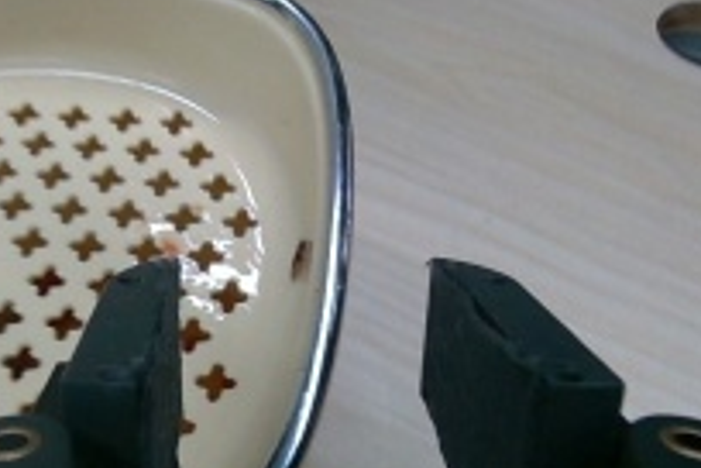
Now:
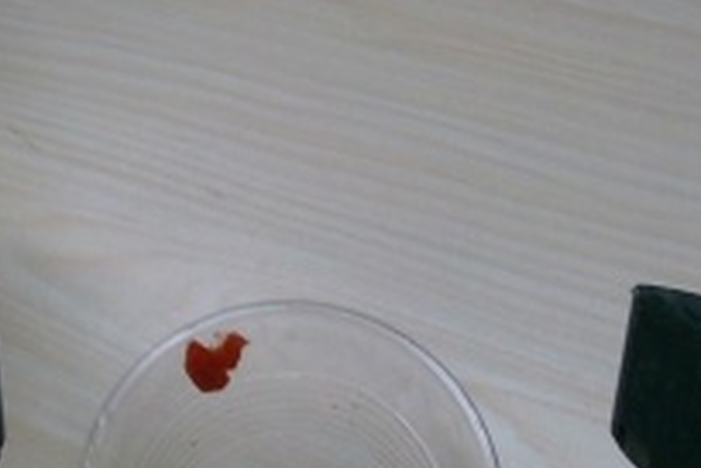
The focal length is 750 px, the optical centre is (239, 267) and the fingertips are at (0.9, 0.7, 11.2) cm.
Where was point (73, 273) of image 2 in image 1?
out of view
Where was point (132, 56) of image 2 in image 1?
[400, 182]
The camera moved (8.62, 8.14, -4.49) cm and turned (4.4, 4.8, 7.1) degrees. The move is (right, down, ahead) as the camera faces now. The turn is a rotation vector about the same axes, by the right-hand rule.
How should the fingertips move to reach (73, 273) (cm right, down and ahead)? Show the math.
Same point in image 1: out of view, so can't triangulate
Depth by eye ~ 27.1 cm
Right of the camera = (x - centre x) * depth / focal length = (73 - 239) * 27.1 / 750 = -6.0 cm
Down from the camera = (y - centre y) * depth / focal length = (273 - 267) * 27.1 / 750 = 0.2 cm
From the fingertips = (right, down, depth) - fingertips = (-6.0, 0.2, 27.1) - (0.9, 0.7, 11.2) = (-6.9, -0.5, 15.9) cm
Between the fingers? no
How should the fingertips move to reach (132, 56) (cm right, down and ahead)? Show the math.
Same point in image 1: (400, 182)
Lens distortion: small
With the camera's turn undone = (400, 182) rotated by (-4.4, -4.8, -7.1) degrees = (327, 226)
Shift in x = 327 - 132 = 195 px
Pixels from centre = 327 - 239 = 88 px
Depth = (focal length * move right - pixels from centre * move ahead) / shift = (750 * 8.62 - 88 * (-4.49)) / 195 = (6465 - (-395.12)) / 195 = 6860.12 / 195 = 35.2 cm
Right of the camera = (x - centre x) * depth / focal length = (132 - 239) * 35.2 / 750 = -5.0 cm
Down from the camera = (y - centre y) * depth / focal length = (56 - 267) * 35.2 / 750 = -9.9 cm
From the fingertips = (right, down, depth) - fingertips = (-5.0, -9.9, 35.2) - (0.9, 0.7, 11.2) = (-5.9, -10.6, 24.0) cm
Between the fingers? no
